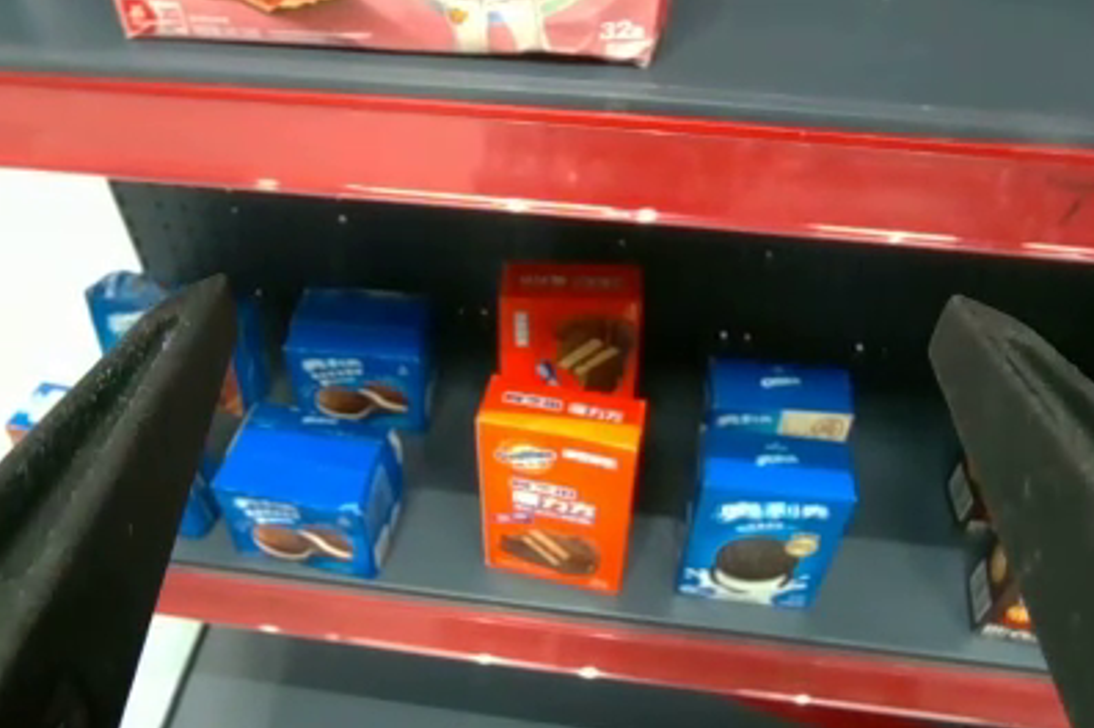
What gripper opening do I need for the orange biscuit box? Reply in plain English. Answer: About 10.2 centimeters.
What's the camera's distance to the orange biscuit box? Reply in plain English. Answer: Around 58.3 centimeters.
